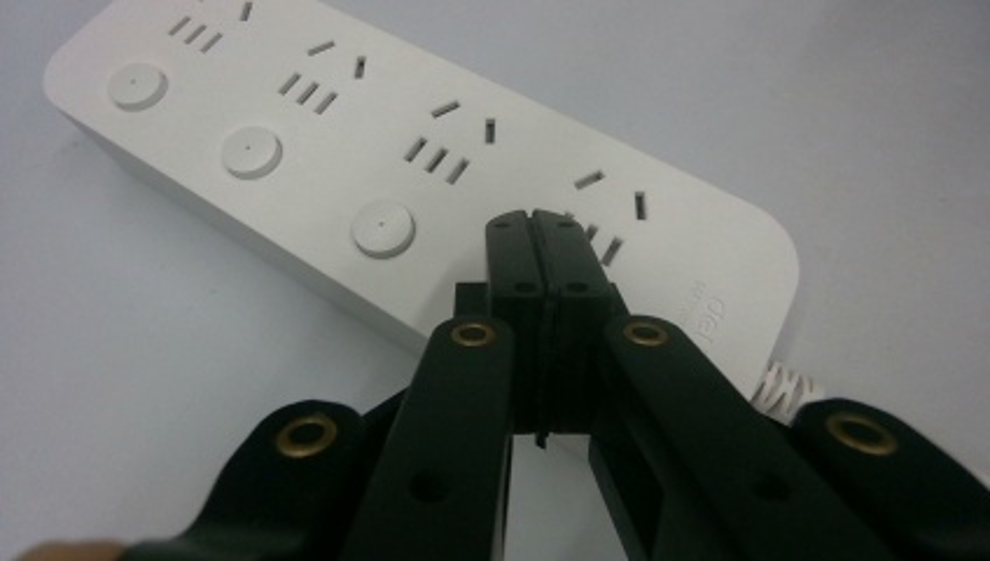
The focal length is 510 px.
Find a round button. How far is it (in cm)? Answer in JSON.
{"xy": [384, 227], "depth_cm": 11.9}
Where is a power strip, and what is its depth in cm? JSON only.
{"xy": [349, 150], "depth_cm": 12.9}
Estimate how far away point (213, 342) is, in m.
0.14
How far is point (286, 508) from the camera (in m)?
0.05
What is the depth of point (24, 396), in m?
0.14
